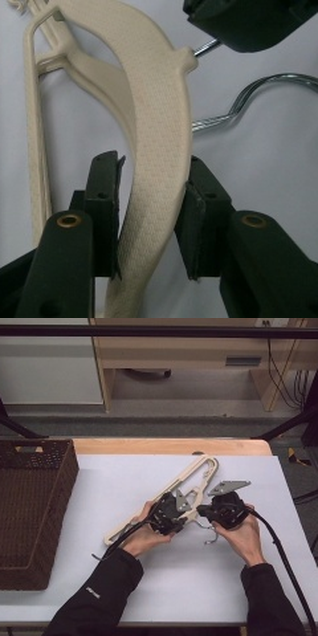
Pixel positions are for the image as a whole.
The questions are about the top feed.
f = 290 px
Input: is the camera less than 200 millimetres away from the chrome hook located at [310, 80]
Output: yes
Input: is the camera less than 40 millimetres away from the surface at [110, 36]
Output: no
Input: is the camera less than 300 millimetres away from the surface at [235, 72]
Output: yes
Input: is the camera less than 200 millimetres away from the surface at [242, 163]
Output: yes
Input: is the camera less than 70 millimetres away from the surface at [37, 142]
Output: no
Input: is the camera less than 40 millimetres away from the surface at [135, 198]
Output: no
